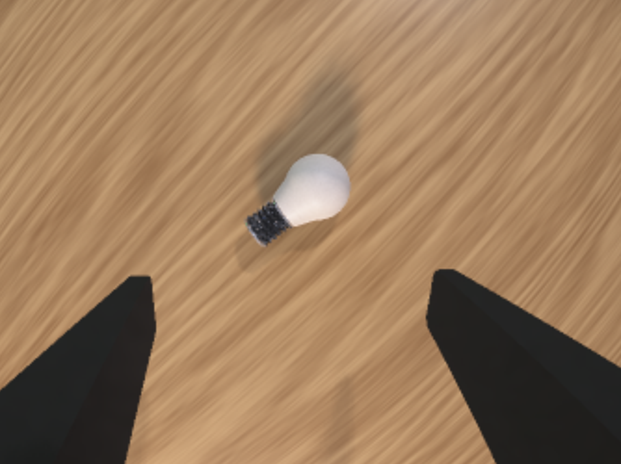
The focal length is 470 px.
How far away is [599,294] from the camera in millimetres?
185

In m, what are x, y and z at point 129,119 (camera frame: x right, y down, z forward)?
(-0.076, -0.048, 0.184)

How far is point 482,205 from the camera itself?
18.4 cm

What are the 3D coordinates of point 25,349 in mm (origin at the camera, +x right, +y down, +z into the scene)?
(-137, 61, 194)

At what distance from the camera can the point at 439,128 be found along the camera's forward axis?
0.596 feet

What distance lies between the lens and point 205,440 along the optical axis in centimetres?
19.5

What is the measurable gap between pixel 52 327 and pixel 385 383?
0.499 feet

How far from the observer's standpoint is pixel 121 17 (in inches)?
7.12

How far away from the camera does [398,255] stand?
186mm

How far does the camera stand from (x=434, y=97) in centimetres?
18.1

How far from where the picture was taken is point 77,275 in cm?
19.0

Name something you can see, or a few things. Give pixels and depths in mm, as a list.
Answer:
- bulb (302,197): 163 mm
